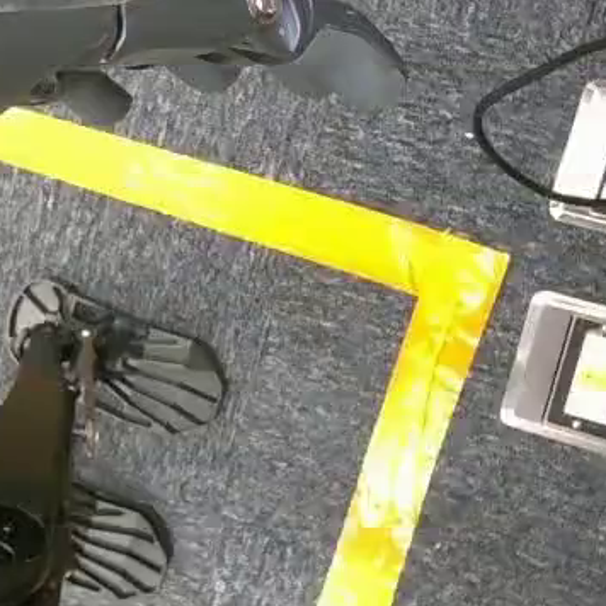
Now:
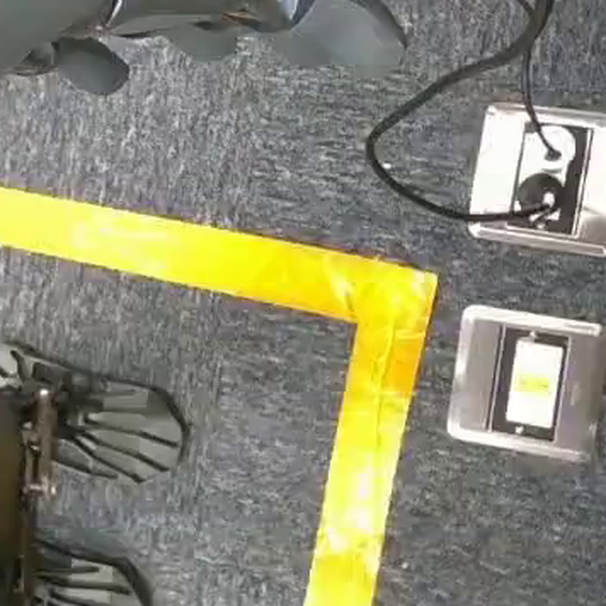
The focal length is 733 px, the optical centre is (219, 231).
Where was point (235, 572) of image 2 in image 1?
[261, 533]
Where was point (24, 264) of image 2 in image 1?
[74, 200]
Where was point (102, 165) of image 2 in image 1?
[165, 106]
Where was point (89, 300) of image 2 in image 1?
[138, 243]
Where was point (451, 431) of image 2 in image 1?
[504, 417]
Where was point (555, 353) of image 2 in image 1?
out of view
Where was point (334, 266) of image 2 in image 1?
[399, 235]
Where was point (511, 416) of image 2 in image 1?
[570, 409]
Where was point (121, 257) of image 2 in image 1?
[175, 203]
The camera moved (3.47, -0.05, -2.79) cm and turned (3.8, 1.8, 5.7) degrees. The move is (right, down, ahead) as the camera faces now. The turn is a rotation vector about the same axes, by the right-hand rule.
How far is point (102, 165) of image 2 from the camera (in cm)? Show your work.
Match in image 1: (165, 106)
Lens distortion: small
With the camera's turn undone = (165, 106) rotated by (-3.8, -1.8, -5.7) degrees = (133, 162)
Disparity in x = 133 − 102 = 31 px
Pixels from centre = 133 − 219 = -86 px
Depth = (focal length × move right − pixels from centre × move ahead) ÷ disparity = (733 × 3.47 − (-86) × (-2.79)) ÷ 31 = (2543.51 − 239.94) ÷ 31 = 2303.57 ÷ 31 = 74.3 cm
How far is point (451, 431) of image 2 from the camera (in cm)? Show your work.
Match in image 1: (504, 417)
Lens distortion: small
With the camera's turn undone = (504, 417) rotated by (-3.8, -1.8, -5.7) degrees = (502, 438)
Disparity in x = 502 − 451 = 51 px
Pixels from centre = 502 − 219 = 283 px
Depth = (focal length × move right − pixels from centre × move ahead) ÷ disparity = (733 × 3.47 − 283 × (-2.79)) ÷ 51 = (2543.51 − (-789.57)) ÷ 51 = 3333.08 ÷ 51 = 65.4 cm
